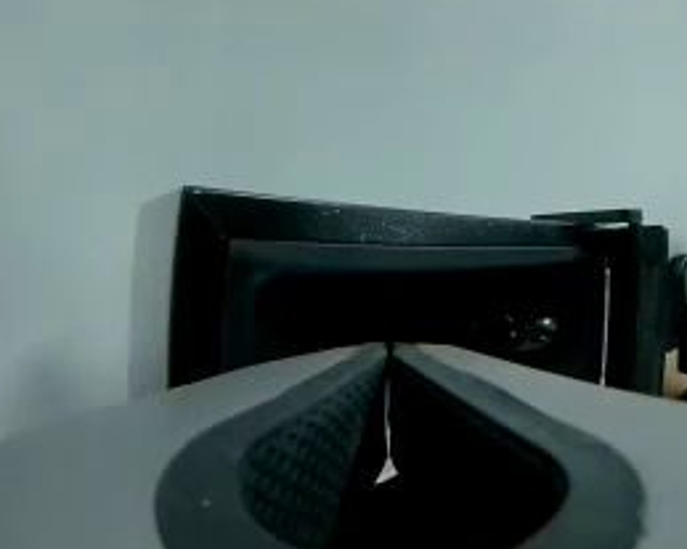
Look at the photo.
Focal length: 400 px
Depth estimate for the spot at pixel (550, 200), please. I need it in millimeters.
1004 mm

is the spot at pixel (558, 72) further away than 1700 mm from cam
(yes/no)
no

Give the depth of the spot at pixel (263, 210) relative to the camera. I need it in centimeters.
17.8 cm

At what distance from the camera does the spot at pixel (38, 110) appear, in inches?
19.3 in

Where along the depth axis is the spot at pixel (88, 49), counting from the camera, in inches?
22.1 in

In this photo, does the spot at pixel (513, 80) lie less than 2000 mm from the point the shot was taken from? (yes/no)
yes

